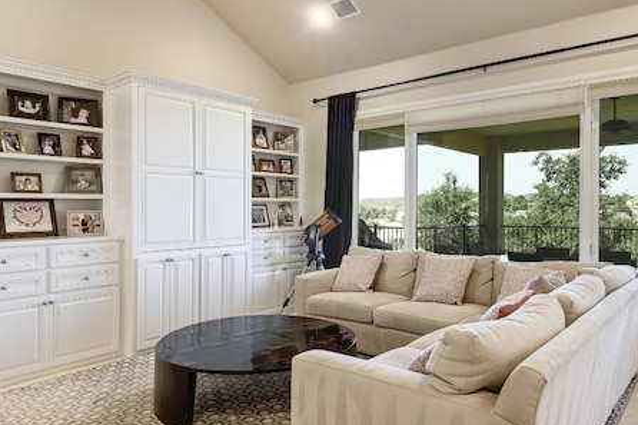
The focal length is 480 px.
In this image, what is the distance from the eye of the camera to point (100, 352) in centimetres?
398

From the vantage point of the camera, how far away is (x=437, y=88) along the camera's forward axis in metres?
4.84

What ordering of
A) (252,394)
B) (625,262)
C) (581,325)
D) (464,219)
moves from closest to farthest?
(581,325)
(252,394)
(625,262)
(464,219)

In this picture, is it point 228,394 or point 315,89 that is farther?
point 315,89

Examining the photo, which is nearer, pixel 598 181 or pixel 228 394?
pixel 228 394

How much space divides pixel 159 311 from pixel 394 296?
2036 millimetres

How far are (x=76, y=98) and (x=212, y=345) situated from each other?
266 cm

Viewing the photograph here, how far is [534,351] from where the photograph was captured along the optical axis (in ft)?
5.34

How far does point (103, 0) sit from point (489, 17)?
11.6 feet

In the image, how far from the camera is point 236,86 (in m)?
5.67

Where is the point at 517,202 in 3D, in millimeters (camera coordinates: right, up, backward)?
(1867, 95, -4425)

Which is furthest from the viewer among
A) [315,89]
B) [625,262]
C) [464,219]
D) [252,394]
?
[315,89]

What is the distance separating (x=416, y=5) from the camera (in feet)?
14.2

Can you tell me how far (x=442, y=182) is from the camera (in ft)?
16.4

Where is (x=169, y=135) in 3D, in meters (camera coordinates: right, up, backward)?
(-1.31, 0.68, -4.30)

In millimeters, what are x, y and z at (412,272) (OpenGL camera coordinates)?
(847, -539, -4276)

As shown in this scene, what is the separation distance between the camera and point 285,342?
10.0 feet

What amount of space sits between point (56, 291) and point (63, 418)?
1128 millimetres

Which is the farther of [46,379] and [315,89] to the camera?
[315,89]

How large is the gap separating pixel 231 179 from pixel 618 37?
361 centimetres

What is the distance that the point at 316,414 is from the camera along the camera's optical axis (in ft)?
6.08

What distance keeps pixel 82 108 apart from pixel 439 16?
10.8 ft

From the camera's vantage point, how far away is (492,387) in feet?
5.10
